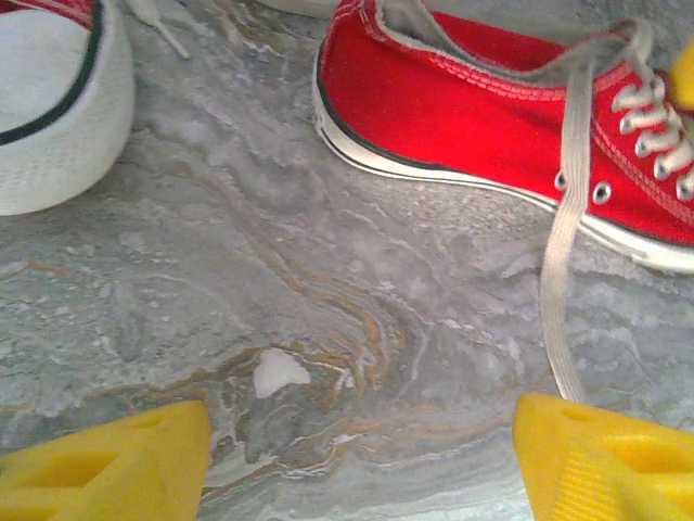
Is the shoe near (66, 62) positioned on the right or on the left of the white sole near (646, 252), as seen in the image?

Left

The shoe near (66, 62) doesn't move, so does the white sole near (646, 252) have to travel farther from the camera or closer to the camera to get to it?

Closer

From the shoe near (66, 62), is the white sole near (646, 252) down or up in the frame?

Down

